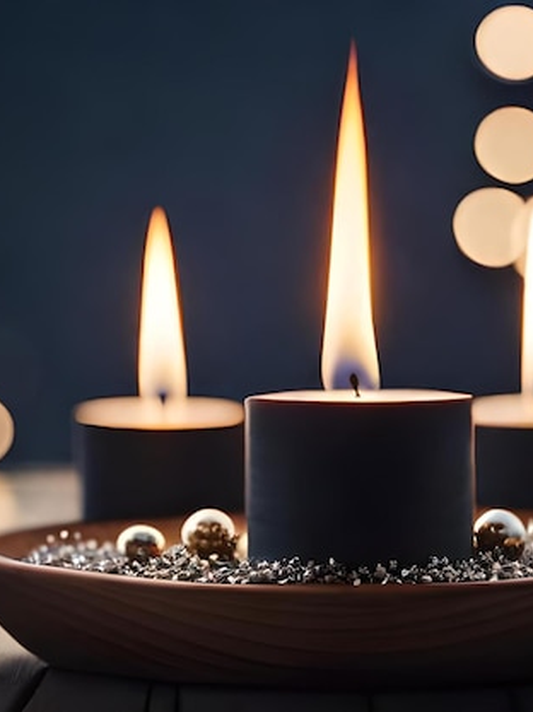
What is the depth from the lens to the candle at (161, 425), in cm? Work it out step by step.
Edge pixels: (155, 207), (175, 516)
True size across the view ≈ 18.5 cm
Size in the image = √((175 − 155)² + (516 − 207)²) = 310 px
Focal length ≈ 1360 px
Distance from the camera = focal length × true size / size in the image = 1360 × 18.5 / 310 = 81.2 cm
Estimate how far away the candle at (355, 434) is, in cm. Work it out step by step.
Edge pixels: (355, 48), (355, 565)
True size across the view ≈ 21.7 cm
Size in the image = 565 − 48 = 517 px
Distance from the camera = focal length × true size / size in the image = 1360 × 21.7 / 517 = 57.1 cm
